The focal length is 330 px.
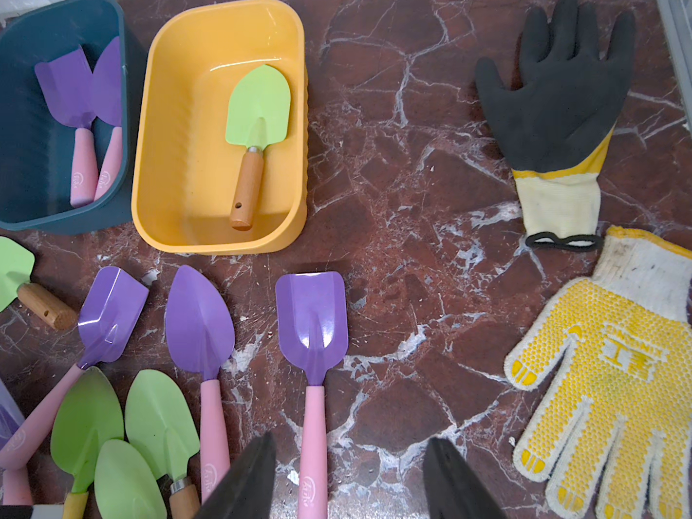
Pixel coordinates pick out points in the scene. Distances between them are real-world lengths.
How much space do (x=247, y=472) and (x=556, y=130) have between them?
14.40 inches

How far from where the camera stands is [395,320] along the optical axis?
321 millimetres

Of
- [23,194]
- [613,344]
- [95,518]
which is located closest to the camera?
[613,344]

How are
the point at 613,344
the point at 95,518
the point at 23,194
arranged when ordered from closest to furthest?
the point at 613,344 → the point at 95,518 → the point at 23,194

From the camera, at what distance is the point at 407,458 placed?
29.5 cm

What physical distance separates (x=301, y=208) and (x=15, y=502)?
0.383m

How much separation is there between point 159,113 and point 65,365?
27.5 cm

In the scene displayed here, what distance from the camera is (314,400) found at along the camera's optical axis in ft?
0.984

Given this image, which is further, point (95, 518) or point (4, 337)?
point (4, 337)

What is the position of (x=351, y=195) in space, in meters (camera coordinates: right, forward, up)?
(0.006, 0.354, 0.063)

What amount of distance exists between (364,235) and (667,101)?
12.86 inches

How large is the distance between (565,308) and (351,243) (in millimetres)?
208

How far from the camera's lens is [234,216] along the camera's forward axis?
1.059 ft

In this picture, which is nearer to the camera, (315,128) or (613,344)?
(613,344)

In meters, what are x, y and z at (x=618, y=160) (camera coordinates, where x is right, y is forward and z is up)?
(0.269, 0.323, 0.091)

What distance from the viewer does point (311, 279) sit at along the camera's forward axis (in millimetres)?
318

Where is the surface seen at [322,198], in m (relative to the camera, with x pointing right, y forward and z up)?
(-0.025, 0.357, 0.061)

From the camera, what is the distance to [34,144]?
397 millimetres

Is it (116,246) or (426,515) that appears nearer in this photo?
(426,515)

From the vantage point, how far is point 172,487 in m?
0.304

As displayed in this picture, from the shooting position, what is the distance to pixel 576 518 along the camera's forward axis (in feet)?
0.863

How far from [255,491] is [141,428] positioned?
1.086ft

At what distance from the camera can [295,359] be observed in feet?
1.041
